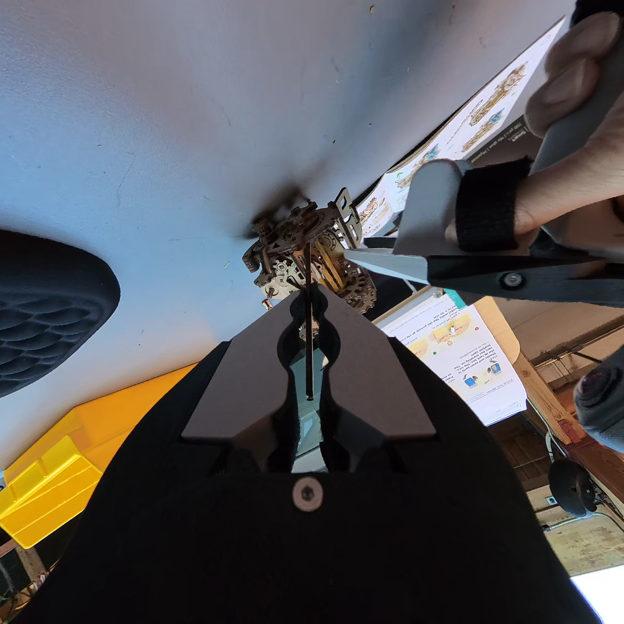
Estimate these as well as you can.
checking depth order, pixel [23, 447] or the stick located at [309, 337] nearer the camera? the stick located at [309, 337]
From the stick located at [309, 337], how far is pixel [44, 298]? about 11.0 cm
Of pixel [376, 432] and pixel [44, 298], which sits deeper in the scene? pixel [44, 298]
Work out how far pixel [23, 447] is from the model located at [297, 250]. about 41.1 cm
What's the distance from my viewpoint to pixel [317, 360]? about 216.7 cm
